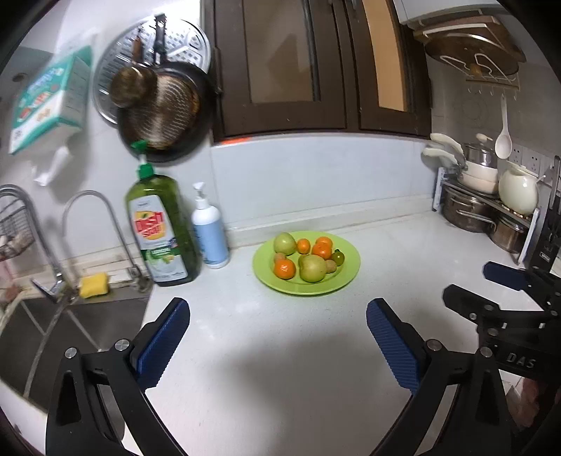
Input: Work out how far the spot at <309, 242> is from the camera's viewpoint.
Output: ~0.474 m
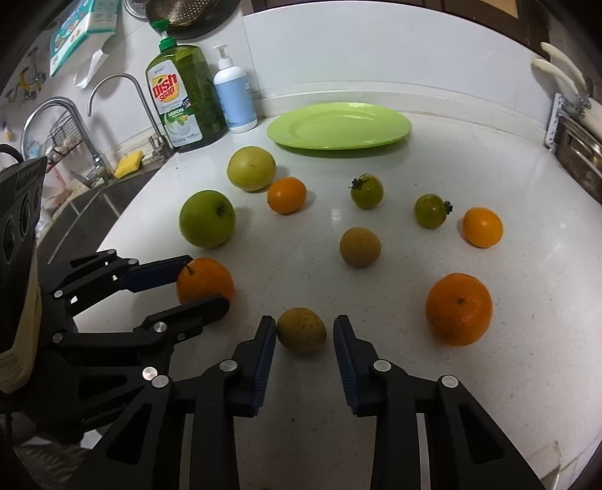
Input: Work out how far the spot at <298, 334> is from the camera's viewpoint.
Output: ~0.117 m
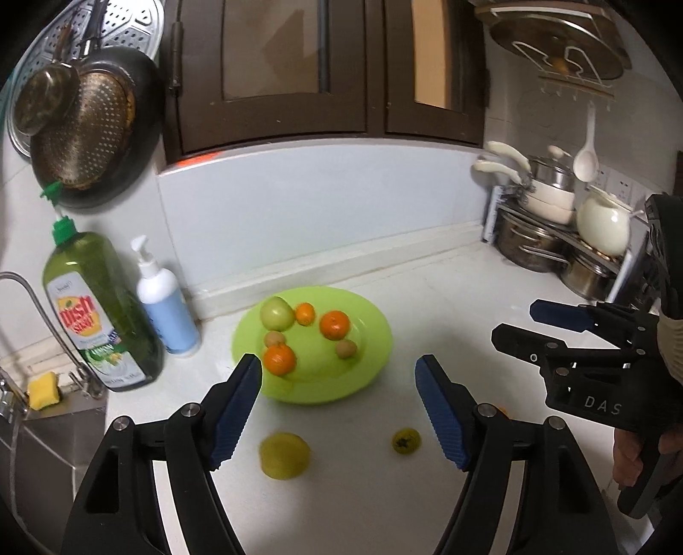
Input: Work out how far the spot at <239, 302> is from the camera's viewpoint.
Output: ~0.421 m
